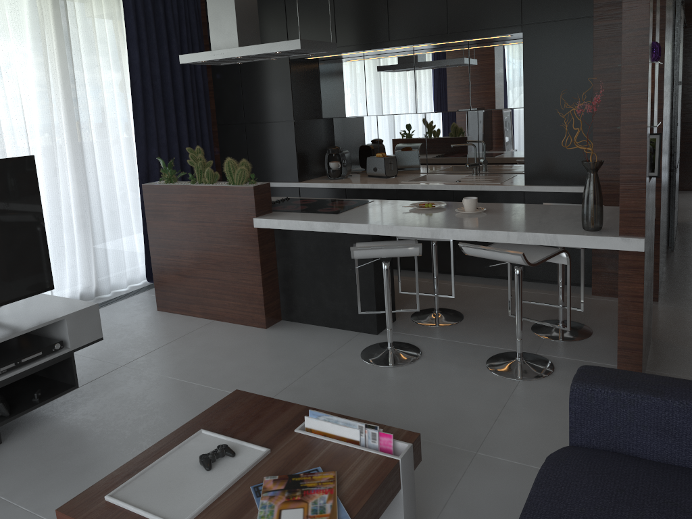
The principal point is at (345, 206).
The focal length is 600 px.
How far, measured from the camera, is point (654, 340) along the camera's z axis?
342cm

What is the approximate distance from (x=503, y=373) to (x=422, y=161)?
9.12 ft

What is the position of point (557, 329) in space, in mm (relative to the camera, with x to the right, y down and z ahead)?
(1279, 744, 3603)

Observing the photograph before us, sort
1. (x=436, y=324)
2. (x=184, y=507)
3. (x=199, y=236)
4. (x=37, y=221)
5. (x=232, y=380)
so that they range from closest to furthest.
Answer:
(x=184, y=507)
(x=37, y=221)
(x=232, y=380)
(x=436, y=324)
(x=199, y=236)

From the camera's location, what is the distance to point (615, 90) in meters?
3.92

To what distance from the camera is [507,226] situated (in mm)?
3116

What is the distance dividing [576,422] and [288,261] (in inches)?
93.2

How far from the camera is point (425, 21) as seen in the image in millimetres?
4629

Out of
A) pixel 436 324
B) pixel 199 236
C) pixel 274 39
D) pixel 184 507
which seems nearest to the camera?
pixel 184 507

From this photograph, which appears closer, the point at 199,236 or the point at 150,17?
the point at 199,236

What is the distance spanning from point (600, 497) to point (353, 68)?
4458 millimetres

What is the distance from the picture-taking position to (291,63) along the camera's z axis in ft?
17.5

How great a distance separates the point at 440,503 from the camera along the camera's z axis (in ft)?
7.08

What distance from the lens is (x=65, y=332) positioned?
297 centimetres

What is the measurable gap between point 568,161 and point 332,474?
3.18 metres

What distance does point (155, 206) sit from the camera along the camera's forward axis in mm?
4307

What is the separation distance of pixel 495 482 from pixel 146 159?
13.1 feet

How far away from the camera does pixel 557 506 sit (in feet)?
5.41

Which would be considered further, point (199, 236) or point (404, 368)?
point (199, 236)

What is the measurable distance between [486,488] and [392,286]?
5.89 ft

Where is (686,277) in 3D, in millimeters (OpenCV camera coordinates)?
(2563, 535, 4487)

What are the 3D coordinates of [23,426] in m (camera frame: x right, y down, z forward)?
(-1.57, 1.07, 2.91)
